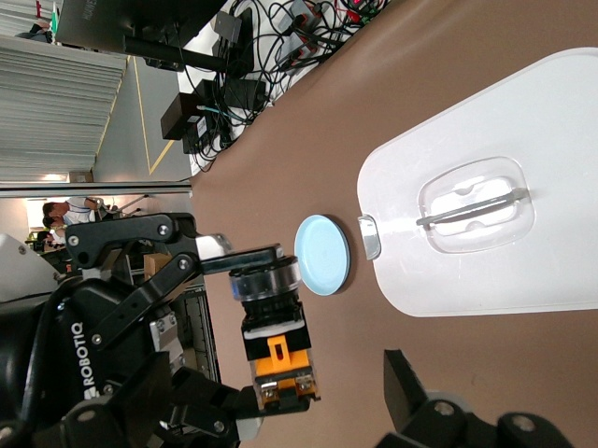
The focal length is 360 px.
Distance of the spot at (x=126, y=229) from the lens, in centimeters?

17.6 centimeters

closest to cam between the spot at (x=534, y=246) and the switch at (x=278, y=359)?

the switch at (x=278, y=359)

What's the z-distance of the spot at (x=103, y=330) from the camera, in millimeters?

176 millimeters

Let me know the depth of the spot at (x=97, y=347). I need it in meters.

0.177 meters

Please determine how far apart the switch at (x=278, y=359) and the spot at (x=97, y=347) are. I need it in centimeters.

9.1 centimeters

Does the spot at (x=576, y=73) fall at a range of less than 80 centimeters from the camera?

yes

